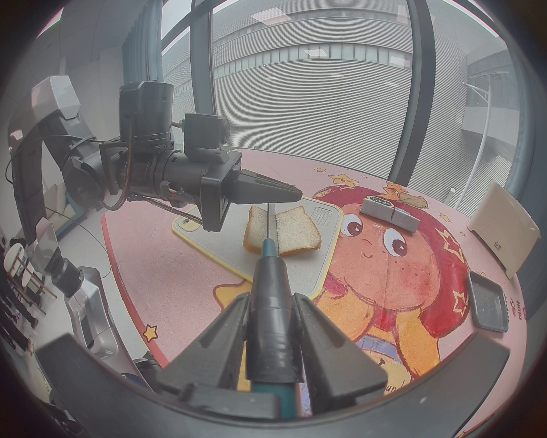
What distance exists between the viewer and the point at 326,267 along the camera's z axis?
170 millimetres

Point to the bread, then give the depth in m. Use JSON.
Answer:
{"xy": [295, 231], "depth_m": 0.202}

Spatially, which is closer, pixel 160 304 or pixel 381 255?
pixel 160 304

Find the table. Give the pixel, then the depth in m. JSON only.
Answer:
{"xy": [165, 279], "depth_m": 0.157}

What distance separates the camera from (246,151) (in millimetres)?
599

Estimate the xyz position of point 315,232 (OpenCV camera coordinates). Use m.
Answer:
(0.058, 0.018, 0.200)

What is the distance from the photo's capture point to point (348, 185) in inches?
13.91

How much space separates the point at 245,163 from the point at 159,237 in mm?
354

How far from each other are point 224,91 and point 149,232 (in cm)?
131.2

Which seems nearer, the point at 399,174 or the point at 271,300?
the point at 271,300

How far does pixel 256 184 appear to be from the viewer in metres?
0.15

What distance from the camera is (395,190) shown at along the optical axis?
0.34 metres

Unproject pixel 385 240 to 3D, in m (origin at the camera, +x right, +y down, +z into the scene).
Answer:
(0.183, 0.034, 0.206)

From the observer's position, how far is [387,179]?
0.71m

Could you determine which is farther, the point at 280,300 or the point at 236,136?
the point at 236,136

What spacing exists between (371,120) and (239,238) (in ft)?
2.92

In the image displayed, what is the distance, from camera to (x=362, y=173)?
0.43 metres

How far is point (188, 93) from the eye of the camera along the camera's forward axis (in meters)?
1.08

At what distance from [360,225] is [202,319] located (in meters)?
0.27
